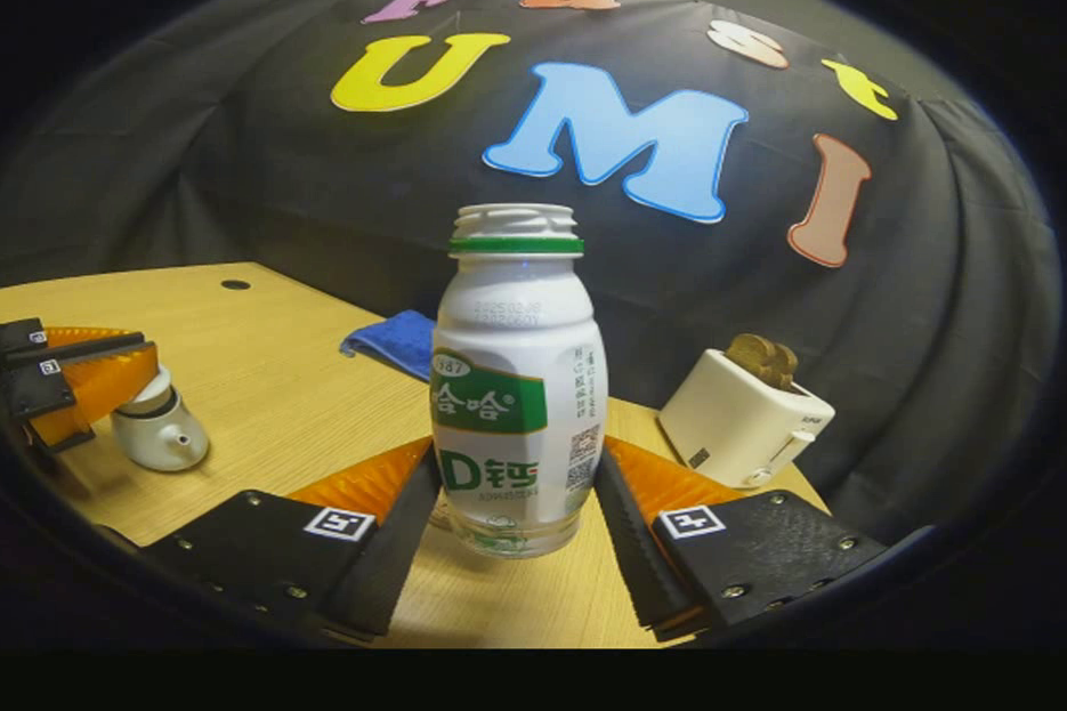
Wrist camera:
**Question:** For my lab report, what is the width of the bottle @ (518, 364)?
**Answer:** 0.054 m

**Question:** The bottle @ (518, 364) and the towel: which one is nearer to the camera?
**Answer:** the bottle

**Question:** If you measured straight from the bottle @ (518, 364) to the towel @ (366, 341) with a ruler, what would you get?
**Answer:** 0.386 m

